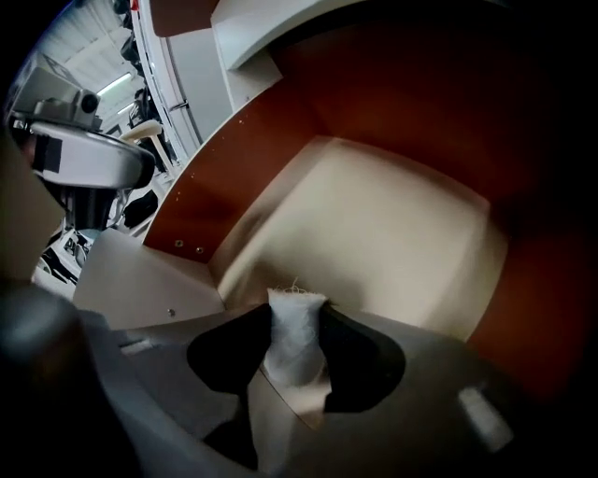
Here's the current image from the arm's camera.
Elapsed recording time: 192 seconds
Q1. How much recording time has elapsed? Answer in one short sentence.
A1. The elapsed recording time is 192 seconds.

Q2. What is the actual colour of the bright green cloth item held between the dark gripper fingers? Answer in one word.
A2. White

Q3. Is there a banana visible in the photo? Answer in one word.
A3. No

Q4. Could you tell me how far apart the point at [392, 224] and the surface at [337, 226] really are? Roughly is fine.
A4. 49 mm

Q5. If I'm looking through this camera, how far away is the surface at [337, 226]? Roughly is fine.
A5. 129 mm

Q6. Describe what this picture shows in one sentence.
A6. A gripper with dark fingers holds a pale, frayed cloth item in front of a reddish-brown-sided space with a beige surface, with another piece of robotic equipment at the left.

